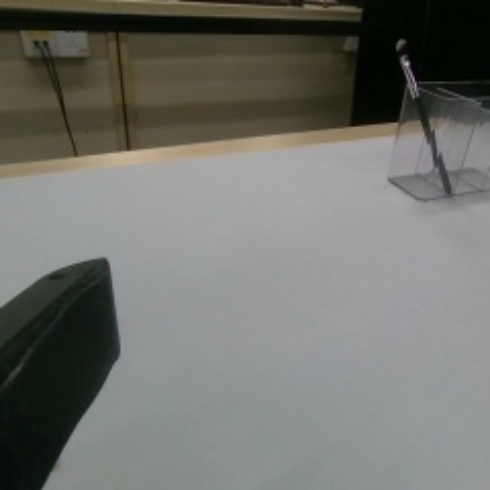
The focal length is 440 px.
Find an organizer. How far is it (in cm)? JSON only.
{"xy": [460, 139], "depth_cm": 41.3}
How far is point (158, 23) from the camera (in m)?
1.04
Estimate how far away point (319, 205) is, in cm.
41.3
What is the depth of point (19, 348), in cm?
6.0
